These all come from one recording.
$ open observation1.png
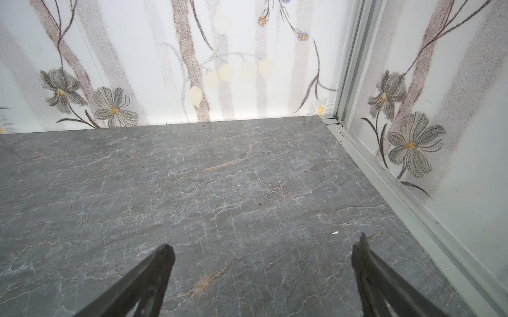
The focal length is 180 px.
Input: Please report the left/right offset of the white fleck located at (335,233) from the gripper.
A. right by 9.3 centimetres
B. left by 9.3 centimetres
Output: A
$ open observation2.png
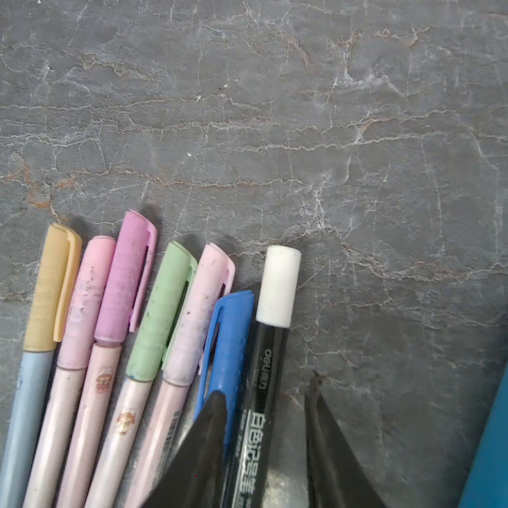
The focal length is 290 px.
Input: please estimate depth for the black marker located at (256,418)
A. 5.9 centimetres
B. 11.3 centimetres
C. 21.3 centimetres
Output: B
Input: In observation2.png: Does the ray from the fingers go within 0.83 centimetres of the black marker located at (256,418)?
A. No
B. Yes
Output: A
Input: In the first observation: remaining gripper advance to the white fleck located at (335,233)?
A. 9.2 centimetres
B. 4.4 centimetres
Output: A
